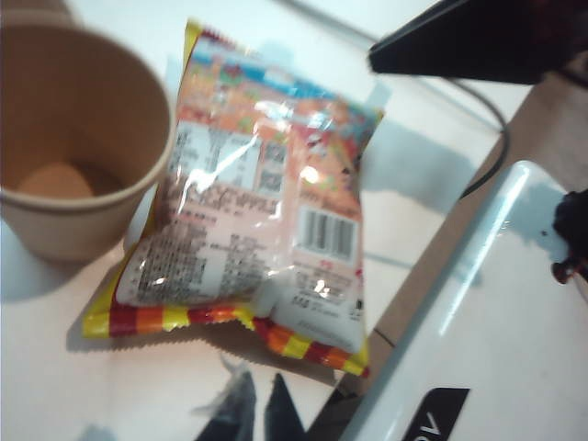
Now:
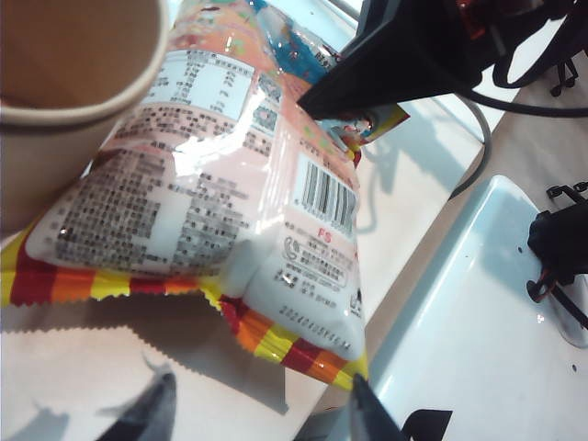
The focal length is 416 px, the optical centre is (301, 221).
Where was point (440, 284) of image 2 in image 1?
[456, 275]
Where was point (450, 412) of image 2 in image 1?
[467, 390]
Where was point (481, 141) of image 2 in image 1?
[498, 130]
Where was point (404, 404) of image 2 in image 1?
[420, 385]
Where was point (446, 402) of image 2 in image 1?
[463, 382]
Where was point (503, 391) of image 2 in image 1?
[523, 371]
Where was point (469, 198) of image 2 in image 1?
[490, 189]
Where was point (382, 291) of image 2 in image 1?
[396, 287]
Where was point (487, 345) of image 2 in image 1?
[506, 329]
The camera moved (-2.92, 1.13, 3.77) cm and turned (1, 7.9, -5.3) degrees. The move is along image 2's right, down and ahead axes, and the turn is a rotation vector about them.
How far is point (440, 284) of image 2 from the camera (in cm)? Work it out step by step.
In image 1: (456, 275)
Lens distortion: small
With the camera's turn undone = (456, 275) rotated by (-1, -7.9, 5.3) degrees = (388, 291)
Shift in x = 388 - 440 = -52 px
Pixels from centre = 388 - 301 = 87 px
Depth = (focal length × move right - pixels from centre × move ahead) / shift = (416 × (-2.92) - 87 × 3.77) / (-52) = (-1214.72 - 327.99) / (-52) = -1542.71 / (-52) = 29.7 cm
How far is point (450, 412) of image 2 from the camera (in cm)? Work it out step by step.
In image 1: (467, 390)
Lens distortion: small
With the camera's turn undone = (467, 390) rotated by (-1, -7.9, 5.3) degrees = (389, 403)
Shift in x = 389 - 450 = -61 px
Pixels from centre = 389 - 301 = 88 px
Depth = (focal length × move right - pixels from centre × move ahead) / shift = (416 × (-2.92) - 88 × 3.77) / (-61) = (-1214.72 - 331.76) / (-61) = -1546.48 / (-61) = 25.4 cm
